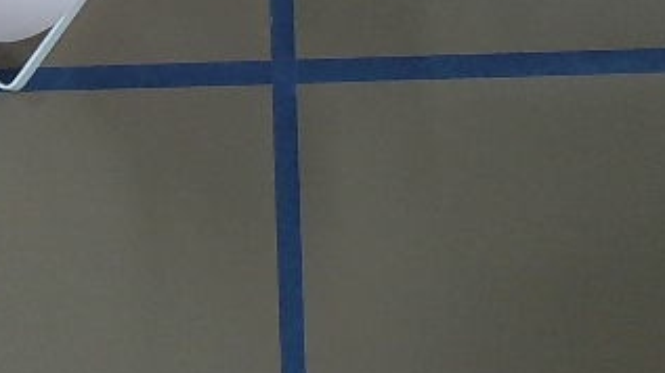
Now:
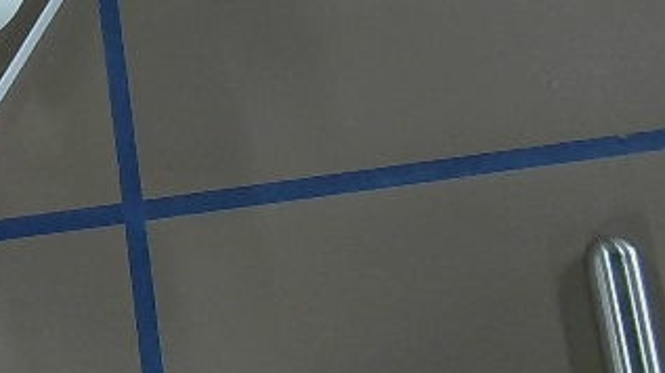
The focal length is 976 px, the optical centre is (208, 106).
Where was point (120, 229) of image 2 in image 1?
[266, 90]
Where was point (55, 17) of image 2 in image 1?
out of view
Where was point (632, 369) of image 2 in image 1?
out of view
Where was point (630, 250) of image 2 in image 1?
out of view
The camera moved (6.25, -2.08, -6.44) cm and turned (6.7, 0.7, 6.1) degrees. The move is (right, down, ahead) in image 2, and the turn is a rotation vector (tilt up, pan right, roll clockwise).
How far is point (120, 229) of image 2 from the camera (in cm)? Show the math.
Same point in image 1: (266, 90)
Lens distortion: small
Without the rotation = (266, 90) rotated by (-6.7, -0.7, -6.1) degrees = (258, 199)
Shift in x = 258 - 120 = 138 px
Pixels from centre = 258 - 208 = 50 px
Depth = (focal length * move right - pixels from centre * move ahead) / shift = (976 * 6.25 - 50 * (-6.44)) / 138 = (6100 - (-322)) / 138 = 6422 / 138 = 46.5 cm
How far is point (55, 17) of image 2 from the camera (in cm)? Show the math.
Same point in image 1: out of view, so can't triangulate
Depth ~ 48.2 cm
